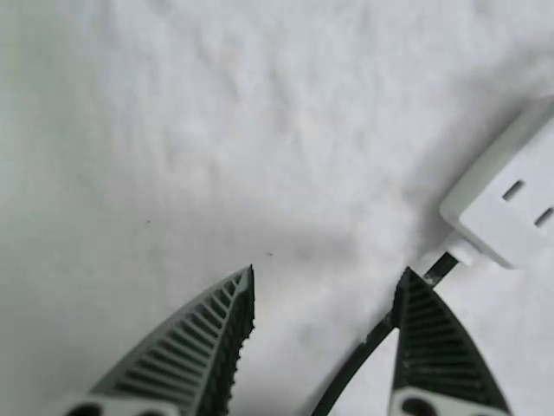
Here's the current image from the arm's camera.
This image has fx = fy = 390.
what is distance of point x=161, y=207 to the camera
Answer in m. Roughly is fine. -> roughly 0.15 m
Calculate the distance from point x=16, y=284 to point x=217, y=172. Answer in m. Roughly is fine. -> roughly 0.10 m
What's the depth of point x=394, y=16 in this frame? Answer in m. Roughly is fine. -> roughly 0.13 m
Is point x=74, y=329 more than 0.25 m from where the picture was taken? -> no
